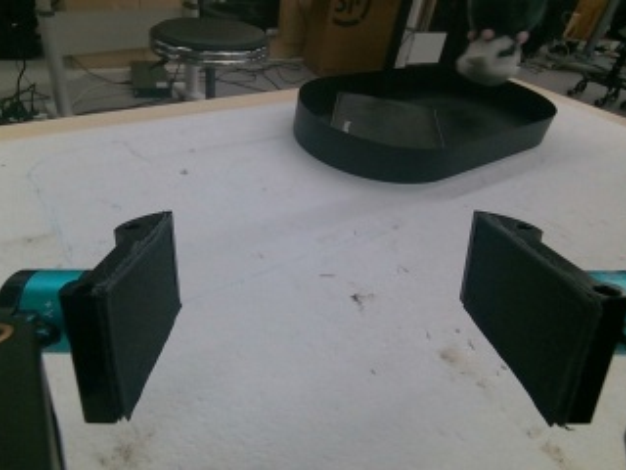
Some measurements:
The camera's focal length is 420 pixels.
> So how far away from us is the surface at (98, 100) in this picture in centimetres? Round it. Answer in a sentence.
The surface at (98, 100) lies at roughly 183 centimeters from the camera.
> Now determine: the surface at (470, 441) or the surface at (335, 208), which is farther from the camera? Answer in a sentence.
Comparing how far the surface at (470, 441) and the surface at (335, 208) are from the camera, the farther is the surface at (335, 208).
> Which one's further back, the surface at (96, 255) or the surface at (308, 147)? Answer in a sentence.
In terms of distance to the camera, between the surface at (96, 255) and the surface at (308, 147) the larger belongs to the surface at (308, 147).
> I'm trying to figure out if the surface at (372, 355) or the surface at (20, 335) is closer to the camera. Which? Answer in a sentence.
When the surface at (372, 355) and the surface at (20, 335) are compared by distance to the camera, the closer is the surface at (20, 335).
